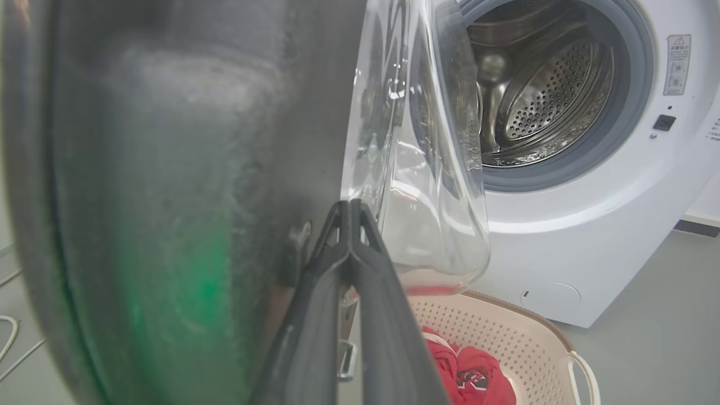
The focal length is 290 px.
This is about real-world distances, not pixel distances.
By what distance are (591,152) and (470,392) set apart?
0.436 meters

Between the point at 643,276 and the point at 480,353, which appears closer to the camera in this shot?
the point at 480,353

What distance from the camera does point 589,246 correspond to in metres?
0.535

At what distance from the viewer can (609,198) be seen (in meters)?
0.493

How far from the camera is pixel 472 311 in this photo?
1.849 ft

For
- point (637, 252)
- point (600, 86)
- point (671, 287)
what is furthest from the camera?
point (671, 287)

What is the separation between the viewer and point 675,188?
1.443 ft

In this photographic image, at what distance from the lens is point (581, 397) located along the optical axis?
43.9 cm

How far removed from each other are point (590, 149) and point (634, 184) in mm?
94

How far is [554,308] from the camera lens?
2.098 ft

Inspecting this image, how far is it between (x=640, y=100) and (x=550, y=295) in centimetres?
40.8

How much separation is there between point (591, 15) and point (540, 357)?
0.554 metres

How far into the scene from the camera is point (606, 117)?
45.0 centimetres

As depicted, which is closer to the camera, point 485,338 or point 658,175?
point 658,175

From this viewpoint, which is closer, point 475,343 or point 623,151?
point 623,151

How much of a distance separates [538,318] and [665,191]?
0.945ft

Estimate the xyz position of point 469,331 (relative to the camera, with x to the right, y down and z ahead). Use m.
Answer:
(0.215, 0.255, 0.583)

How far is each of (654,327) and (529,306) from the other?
345 mm

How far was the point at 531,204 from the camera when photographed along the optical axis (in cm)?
54.0

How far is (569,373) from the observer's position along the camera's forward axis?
0.452m

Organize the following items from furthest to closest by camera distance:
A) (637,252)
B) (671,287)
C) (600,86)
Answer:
(671,287) → (637,252) → (600,86)

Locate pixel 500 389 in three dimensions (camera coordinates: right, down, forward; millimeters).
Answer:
(228, 306, 480)

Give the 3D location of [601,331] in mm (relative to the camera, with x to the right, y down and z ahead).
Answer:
(559, 301, 670)
